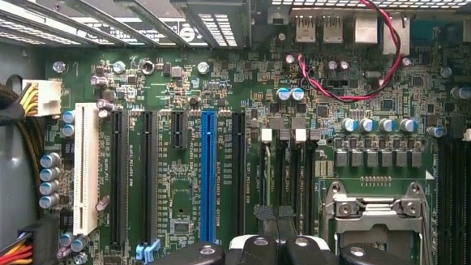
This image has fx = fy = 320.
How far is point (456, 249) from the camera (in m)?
0.221
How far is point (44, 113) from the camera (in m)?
0.204
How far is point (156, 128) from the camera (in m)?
0.220
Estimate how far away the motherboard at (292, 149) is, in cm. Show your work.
Physical size ≈ 26.7 cm
Edges: (61, 159), (441, 144)
Apparent size = √((441 − 61)² + (159 − 144)²) = 380 px
Distance from the camera = focal length × physical size / apparent size = 320 × 26.7 / 380 = 22.5 cm
